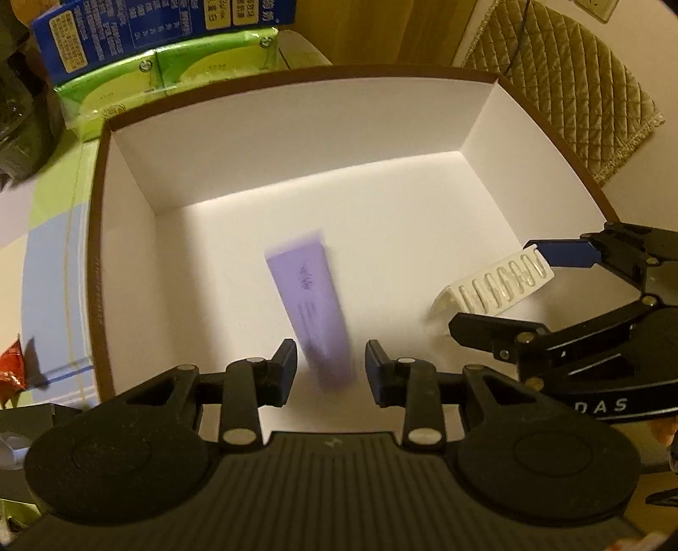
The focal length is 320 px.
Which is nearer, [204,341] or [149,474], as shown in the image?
[149,474]

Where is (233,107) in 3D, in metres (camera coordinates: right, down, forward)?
(-0.068, -0.112, 0.188)

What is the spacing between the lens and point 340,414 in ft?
0.68

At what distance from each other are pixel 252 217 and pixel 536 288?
22.4 cm

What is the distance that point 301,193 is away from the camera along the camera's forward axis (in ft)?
0.92

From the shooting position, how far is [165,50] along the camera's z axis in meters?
0.23

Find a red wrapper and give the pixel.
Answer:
(11, 373)

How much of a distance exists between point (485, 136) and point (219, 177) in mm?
269

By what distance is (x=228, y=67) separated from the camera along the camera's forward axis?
0.27 metres

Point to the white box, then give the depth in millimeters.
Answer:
(297, 140), 241 millimeters

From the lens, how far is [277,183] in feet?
0.92

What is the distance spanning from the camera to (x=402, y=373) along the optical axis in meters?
0.10

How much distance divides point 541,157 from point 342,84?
18.8 cm

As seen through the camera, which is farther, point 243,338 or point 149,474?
point 243,338

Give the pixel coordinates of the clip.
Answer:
[496, 282]

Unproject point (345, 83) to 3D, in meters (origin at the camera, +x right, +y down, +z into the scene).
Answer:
(0.009, -0.138, 0.205)

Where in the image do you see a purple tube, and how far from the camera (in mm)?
(314,305), 217 mm

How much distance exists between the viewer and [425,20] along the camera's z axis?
523 millimetres

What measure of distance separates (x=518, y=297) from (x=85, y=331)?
12.61 inches

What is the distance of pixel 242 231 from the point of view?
0.841 feet

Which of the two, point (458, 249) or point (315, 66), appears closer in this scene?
point (315, 66)
